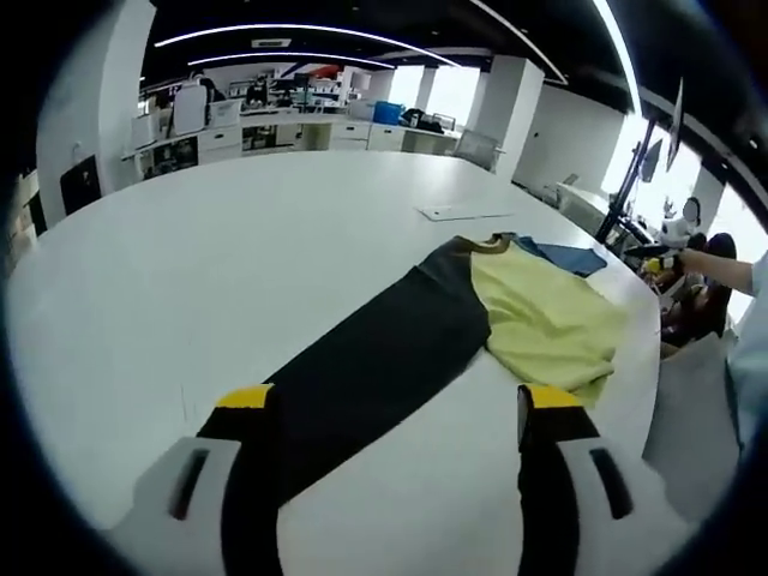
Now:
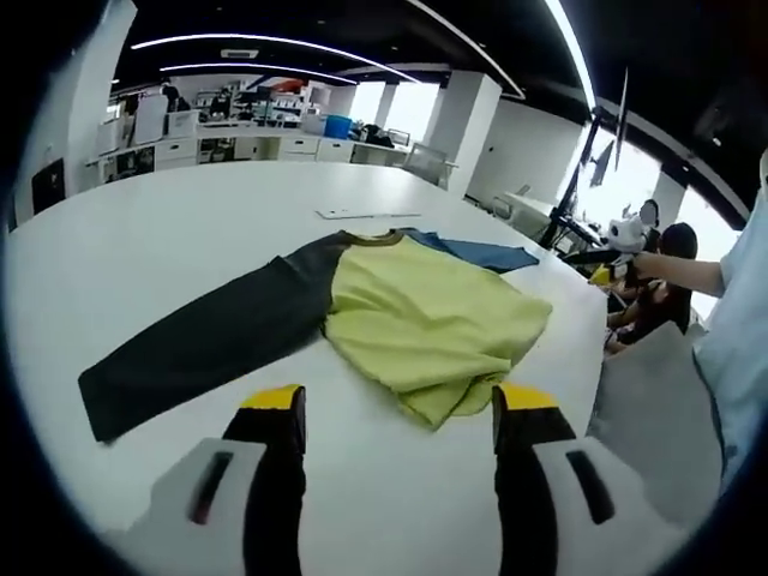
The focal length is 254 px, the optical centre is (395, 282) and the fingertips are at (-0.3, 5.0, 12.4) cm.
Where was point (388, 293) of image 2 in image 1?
[518, 302]
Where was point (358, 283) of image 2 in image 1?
[494, 294]
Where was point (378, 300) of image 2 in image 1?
[513, 310]
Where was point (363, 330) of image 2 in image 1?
[514, 342]
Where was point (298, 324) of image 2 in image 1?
[474, 341]
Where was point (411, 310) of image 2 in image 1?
[539, 318]
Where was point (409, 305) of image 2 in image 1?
[538, 314]
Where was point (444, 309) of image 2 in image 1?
[563, 316]
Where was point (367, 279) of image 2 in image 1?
[499, 288]
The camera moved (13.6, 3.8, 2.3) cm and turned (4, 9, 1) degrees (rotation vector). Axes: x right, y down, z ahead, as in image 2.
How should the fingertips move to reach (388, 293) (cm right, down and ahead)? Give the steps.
Same point in image 1: (518, 302)
Lens distortion: too large to triangulate
Estimated depth ≈ 32.2 cm
Right of the camera = (x − centre x) × depth ÷ focal length = (388 − 395) × 32.2 ÷ 254 = -0.9 cm
Down from the camera = (y − centre y) × depth ÷ focal length = (293 − 282) × 32.2 ÷ 254 = 1.4 cm
From the fingertips = (right, down, depth) − fingertips = (-0.9, 1.4, 32.2) − (-0.3, 5.0, 12.4) = (-0.6, -3.6, 19.8) cm
Between the fingers? no
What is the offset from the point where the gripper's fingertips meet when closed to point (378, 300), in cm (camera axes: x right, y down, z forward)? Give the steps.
Same point in image 1: (513, 310)
Lens distortion: too large to triangulate
Estimated depth ≈ 30.7 cm
Right of the camera = (x − centre x) × depth ÷ focal length = (378 − 395) × 30.7 ÷ 254 = -2.1 cm
Down from the camera = (y − centre y) × depth ÷ focal length = (300 − 282) × 30.7 ÷ 254 = 2.2 cm
From the fingertips = (right, down, depth) − fingertips = (-2.1, 2.2, 30.7) − (-0.3, 5.0, 12.4) = (-1.8, -2.8, 18.3) cm
Between the fingers? no
